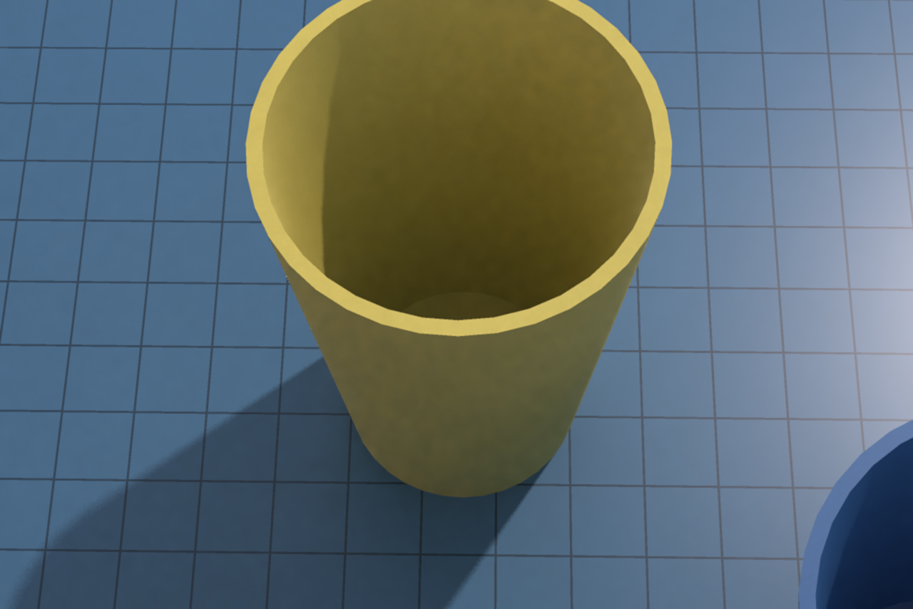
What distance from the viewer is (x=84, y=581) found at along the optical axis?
0.41m

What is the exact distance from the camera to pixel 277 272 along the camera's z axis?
0.44m

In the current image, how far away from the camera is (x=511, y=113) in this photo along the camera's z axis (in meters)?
0.37

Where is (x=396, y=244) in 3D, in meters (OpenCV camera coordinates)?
(-0.014, -0.014, 0.409)

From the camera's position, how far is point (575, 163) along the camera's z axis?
1.219 ft

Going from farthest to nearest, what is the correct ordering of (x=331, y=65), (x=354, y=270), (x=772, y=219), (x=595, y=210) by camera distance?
(x=772, y=219) → (x=354, y=270) → (x=595, y=210) → (x=331, y=65)

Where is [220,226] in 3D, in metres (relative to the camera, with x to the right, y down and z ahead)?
(-0.059, -0.019, 0.447)

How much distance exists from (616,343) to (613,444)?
2.6 cm

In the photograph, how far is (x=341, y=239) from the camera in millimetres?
387

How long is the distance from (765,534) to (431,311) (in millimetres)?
94

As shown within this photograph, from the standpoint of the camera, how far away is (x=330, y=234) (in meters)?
0.38

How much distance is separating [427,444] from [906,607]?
0.11 m

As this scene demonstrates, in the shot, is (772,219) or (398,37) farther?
(772,219)

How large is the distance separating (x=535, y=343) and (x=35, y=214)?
178 mm

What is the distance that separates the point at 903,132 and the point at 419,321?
0.641 feet

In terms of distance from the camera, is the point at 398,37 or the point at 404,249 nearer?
the point at 398,37

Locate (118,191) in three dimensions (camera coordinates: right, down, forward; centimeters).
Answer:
(-8.5, -2.8, 45.2)

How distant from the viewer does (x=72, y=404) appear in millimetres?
427

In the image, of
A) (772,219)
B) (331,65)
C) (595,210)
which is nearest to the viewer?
(331,65)

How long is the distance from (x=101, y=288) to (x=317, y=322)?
0.12 m

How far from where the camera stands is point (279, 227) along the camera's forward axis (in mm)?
318

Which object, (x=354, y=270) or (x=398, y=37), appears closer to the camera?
(x=398, y=37)

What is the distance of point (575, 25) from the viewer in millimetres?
340
